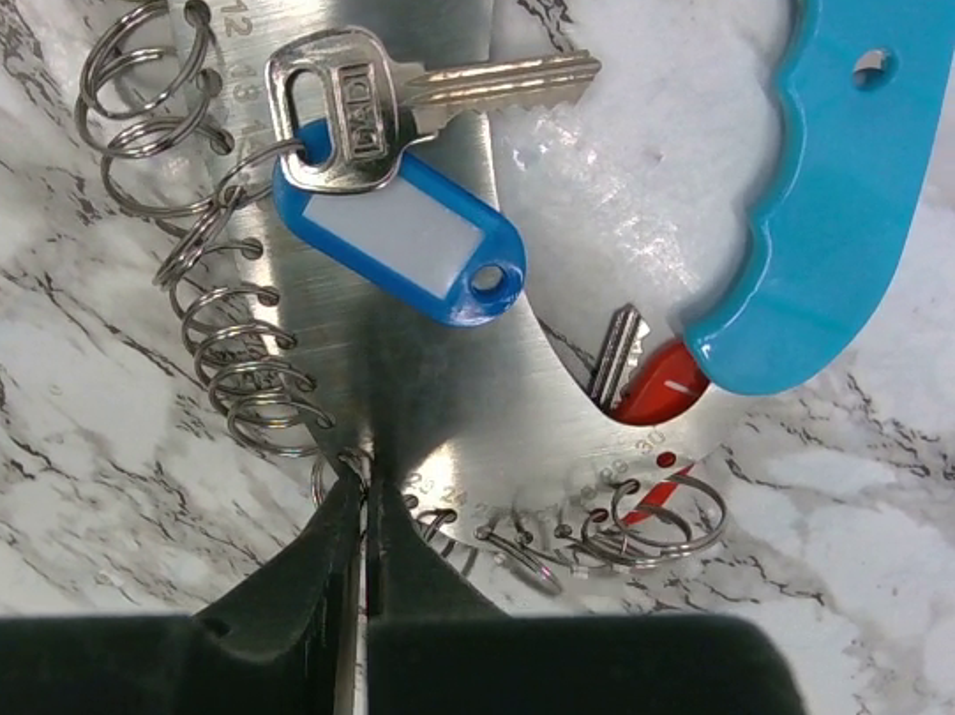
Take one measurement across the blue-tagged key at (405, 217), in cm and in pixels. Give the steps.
Physical size ≈ 2.3 cm
Edge pixels: (369, 278), (435, 170)
Apparent size = √((435 - 369)² + (278 - 170)²) = 127 px
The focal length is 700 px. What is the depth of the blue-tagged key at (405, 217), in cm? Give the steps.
Distance from the camera = focal length · physical size / apparent size = 700 · 2.3 / 127 = 12.7 cm
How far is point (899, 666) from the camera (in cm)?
18.9
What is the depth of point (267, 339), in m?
0.142
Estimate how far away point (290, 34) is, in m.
0.113
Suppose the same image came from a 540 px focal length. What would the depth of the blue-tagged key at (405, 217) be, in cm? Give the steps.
Distance from the camera = focal length · physical size / apparent size = 540 · 2.3 / 127 = 9.8 cm
